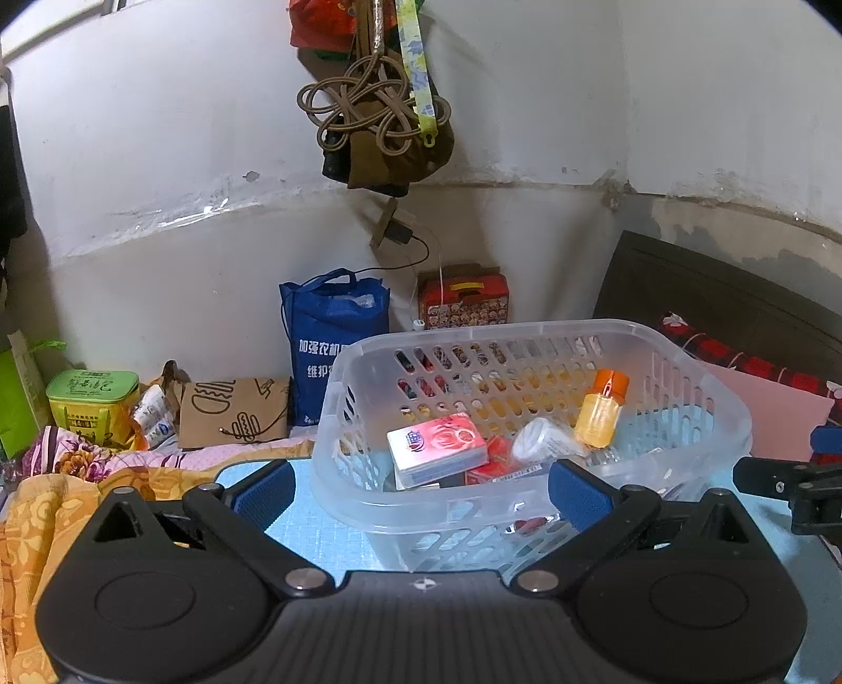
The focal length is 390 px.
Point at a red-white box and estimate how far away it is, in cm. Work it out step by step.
Location: (435, 448)
Opposite edges: (393, 462), (482, 437)
Span in the image = sqrt((482 - 393)**2 + (462 - 437)**2) = 92 px
Actual span ~ 7.5 cm
Distance = focal length * actual span / span in the image = 390 * 7.5 / 92 = 31.8 cm
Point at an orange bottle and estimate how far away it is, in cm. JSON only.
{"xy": [600, 416], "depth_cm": 31.8}
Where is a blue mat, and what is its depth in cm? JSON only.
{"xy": [295, 526], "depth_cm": 32.0}
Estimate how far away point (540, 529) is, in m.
0.212
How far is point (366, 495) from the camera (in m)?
0.183
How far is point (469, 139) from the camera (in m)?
0.958
